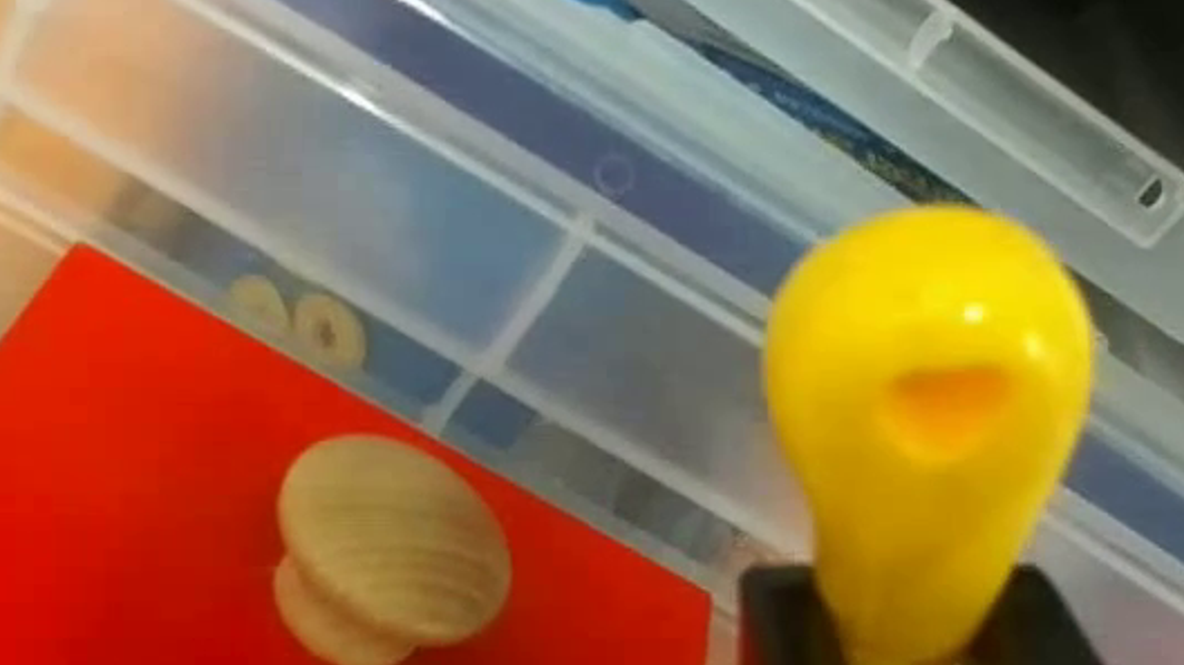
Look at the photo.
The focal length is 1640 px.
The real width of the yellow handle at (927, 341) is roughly 3 centimetres.
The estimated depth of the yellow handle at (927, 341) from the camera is 14 centimetres.
